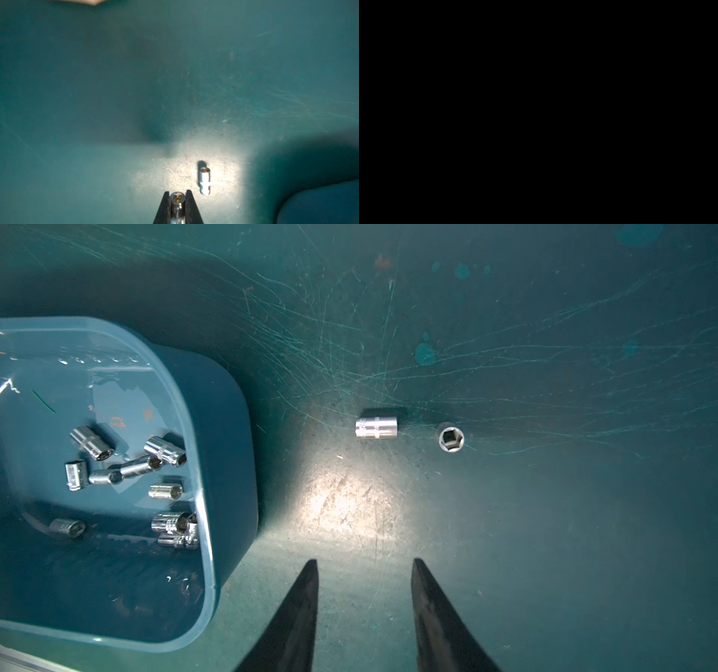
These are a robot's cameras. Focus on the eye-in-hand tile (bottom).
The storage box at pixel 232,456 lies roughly 10cm from the fingertips.
